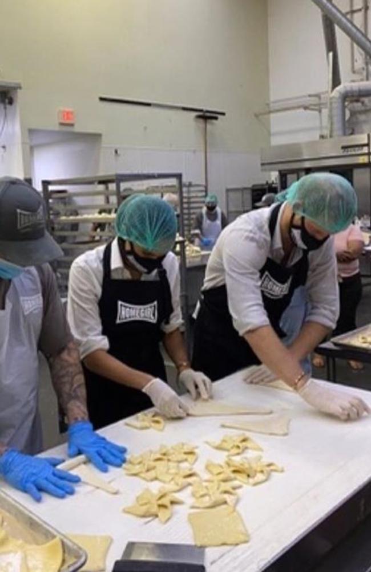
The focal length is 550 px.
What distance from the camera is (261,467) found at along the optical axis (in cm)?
112

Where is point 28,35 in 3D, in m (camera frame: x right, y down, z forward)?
(-1.64, -2.63, 5.73)

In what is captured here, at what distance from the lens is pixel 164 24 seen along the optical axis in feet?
23.1

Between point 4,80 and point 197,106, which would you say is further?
point 197,106

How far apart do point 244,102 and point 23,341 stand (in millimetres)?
7617

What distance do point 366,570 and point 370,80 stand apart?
24.4ft

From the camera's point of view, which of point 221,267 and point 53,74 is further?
point 53,74

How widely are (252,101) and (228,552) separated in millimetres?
8218

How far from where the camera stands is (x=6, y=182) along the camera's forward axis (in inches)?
43.2

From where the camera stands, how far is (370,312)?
526cm

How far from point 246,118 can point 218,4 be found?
1605mm

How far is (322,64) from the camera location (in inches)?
305

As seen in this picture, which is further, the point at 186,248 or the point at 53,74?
the point at 53,74

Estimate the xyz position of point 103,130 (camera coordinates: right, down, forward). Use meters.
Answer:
(-0.99, -1.86, 6.53)

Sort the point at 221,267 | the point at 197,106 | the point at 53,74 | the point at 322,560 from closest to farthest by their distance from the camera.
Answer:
the point at 322,560 < the point at 221,267 < the point at 53,74 < the point at 197,106

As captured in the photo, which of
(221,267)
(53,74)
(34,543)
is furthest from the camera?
(53,74)

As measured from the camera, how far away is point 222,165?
8.00 meters

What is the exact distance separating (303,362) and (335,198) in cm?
62

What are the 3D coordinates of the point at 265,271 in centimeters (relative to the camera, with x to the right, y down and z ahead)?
(25, -4, 169)

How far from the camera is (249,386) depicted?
1.63 m

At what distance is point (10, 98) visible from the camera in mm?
5695

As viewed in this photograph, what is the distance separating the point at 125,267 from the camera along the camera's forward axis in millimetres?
1568

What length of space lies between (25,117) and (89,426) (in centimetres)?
516
